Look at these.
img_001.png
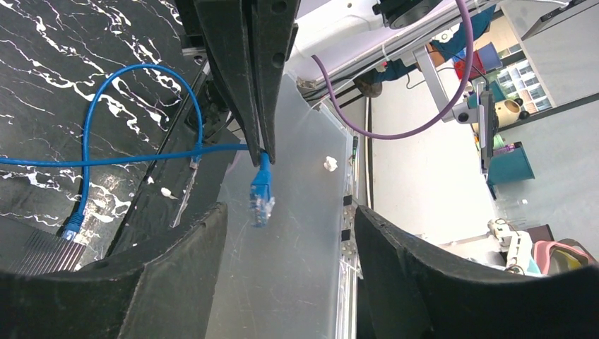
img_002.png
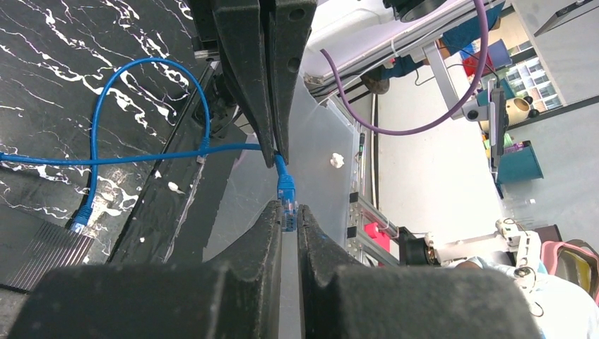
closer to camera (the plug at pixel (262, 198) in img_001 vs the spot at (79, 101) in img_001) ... the plug at pixel (262, 198) in img_001
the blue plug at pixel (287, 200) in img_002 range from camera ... 0.15 meters
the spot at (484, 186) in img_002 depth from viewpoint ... 2.36 meters
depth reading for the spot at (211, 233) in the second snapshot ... 0.49 meters
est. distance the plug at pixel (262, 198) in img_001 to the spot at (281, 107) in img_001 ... 0.64 meters
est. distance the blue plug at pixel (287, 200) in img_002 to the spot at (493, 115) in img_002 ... 0.58 meters
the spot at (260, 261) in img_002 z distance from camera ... 0.08 meters
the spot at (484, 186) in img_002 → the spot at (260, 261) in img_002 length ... 2.72 meters
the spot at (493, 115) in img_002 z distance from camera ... 0.57 meters
